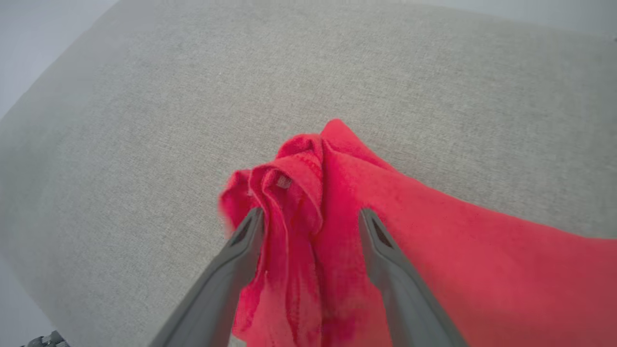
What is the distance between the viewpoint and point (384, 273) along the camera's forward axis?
78 mm

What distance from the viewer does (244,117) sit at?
22.8 cm

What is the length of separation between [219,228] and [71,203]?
19.4 cm

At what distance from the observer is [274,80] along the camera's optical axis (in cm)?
24.0

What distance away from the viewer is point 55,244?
238 millimetres

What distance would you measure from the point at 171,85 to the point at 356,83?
0.212m

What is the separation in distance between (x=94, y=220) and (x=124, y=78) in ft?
0.649

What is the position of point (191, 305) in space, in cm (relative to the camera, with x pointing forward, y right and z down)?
(6.2, -3.1, 3.0)

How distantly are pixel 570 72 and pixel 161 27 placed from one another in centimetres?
49.2

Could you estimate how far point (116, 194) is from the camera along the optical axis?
23.2 cm

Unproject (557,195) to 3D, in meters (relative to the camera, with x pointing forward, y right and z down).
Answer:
(0.149, 0.162, 0.003)

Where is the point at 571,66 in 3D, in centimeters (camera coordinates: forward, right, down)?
(19.0, 22.5, -10.7)

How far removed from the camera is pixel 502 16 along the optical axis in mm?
235

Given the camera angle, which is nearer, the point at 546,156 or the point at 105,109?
the point at 546,156

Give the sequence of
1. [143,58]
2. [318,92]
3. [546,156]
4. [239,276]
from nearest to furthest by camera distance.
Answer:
[239,276], [546,156], [318,92], [143,58]

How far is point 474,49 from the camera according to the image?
213 millimetres

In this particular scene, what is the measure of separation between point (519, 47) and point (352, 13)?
0.568 feet

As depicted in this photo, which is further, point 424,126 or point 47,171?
point 47,171

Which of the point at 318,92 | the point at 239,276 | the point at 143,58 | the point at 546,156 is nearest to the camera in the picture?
the point at 239,276

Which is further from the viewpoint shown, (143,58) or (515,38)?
(143,58)

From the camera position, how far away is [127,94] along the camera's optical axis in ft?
0.950

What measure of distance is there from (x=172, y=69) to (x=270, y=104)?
15.8 centimetres

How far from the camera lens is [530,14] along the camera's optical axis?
0.762 feet
